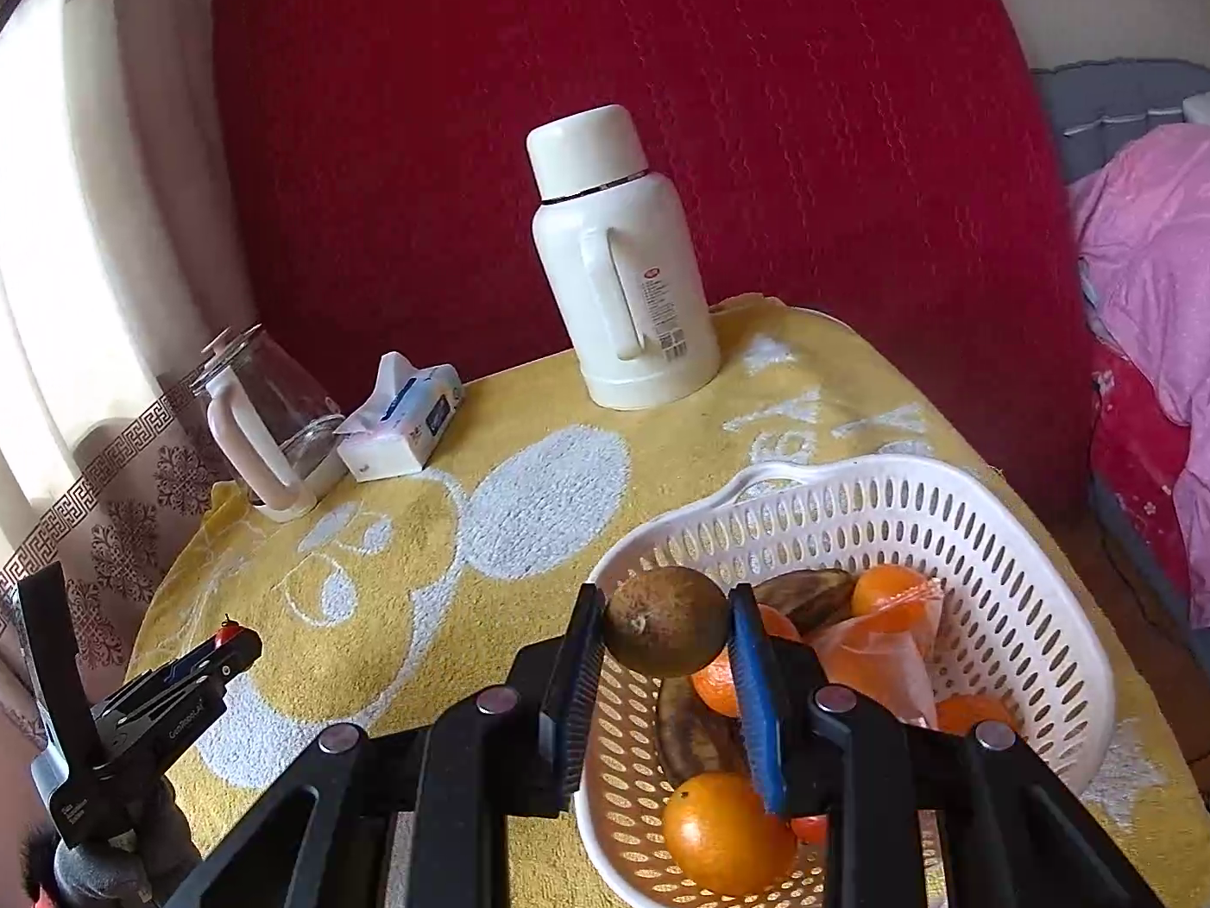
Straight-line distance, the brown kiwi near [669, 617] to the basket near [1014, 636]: 0.141 meters.
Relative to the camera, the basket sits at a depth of 0.156 meters.
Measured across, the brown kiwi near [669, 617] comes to 0.026 meters.
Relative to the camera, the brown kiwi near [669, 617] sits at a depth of 0.106 meters.
